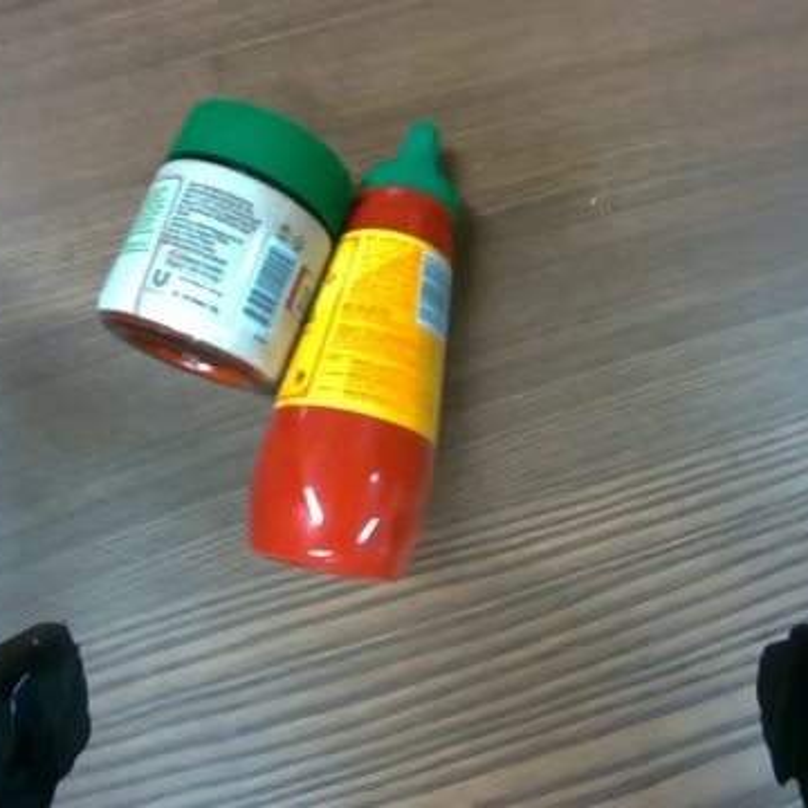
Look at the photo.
### Which side of the jar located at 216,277, left or right in the camera view, faces away from the red sauce bottle located at 346,458?
left

### Suppose the jar gets packed so it sits right over the red sauce bottle located at 346,458. In the photo, does the jar move right or left?
right

